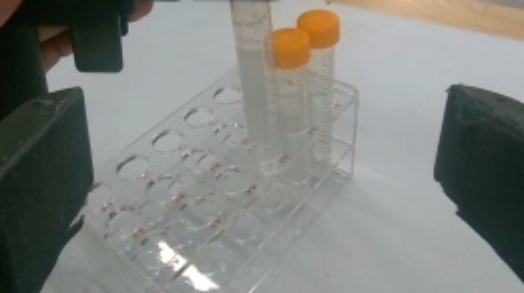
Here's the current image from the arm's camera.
What's the minimum gripper opening that fits around the orange cap at <290, 39>? Tell me briefly.
=> Something like 1.5 cm.
What's the depth of the orange cap at <290, 39> in this frame? Tell me briefly.
=> Looks like 20.1 cm.
